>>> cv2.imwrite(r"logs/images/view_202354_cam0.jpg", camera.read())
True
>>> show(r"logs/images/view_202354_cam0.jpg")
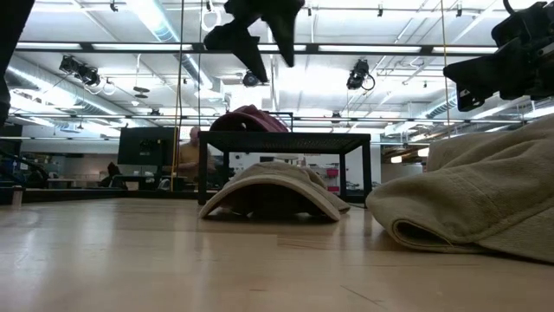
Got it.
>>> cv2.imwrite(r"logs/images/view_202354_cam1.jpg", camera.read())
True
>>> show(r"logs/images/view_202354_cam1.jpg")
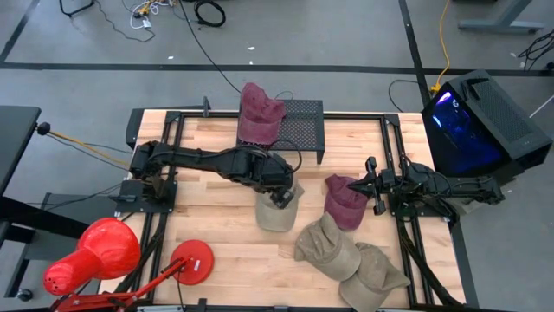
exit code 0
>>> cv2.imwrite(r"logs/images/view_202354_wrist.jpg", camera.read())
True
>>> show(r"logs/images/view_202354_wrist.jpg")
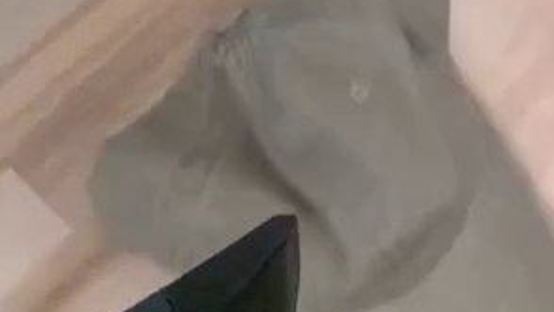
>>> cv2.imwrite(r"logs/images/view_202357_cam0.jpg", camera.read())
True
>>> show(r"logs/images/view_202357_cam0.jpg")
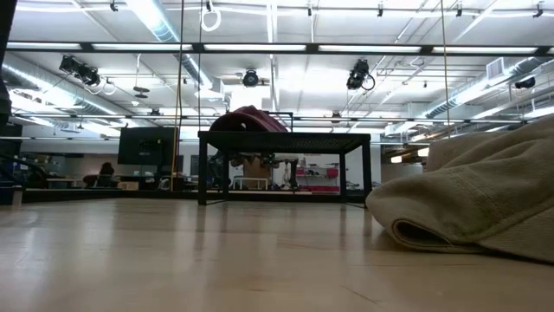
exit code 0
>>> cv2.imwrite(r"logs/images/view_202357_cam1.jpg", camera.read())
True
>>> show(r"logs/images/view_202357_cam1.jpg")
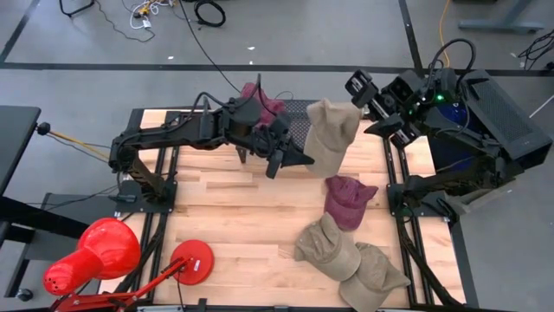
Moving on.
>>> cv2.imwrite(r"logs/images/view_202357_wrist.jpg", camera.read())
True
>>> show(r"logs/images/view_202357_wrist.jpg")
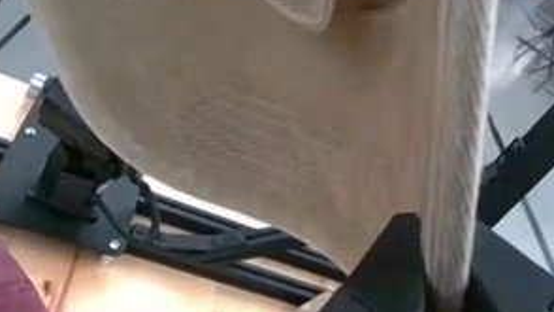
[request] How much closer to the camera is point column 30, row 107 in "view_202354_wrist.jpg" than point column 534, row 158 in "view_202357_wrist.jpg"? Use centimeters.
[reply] 25.8 centimetres
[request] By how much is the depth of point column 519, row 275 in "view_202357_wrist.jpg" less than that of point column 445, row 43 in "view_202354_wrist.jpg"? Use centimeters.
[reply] 21.0 centimetres
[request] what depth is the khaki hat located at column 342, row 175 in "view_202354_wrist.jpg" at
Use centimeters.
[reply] 23.7 centimetres
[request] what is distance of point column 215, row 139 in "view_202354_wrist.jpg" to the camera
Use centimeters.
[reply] 28.2 centimetres
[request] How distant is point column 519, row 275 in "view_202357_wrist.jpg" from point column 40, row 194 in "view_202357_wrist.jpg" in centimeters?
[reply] 58.1 centimetres
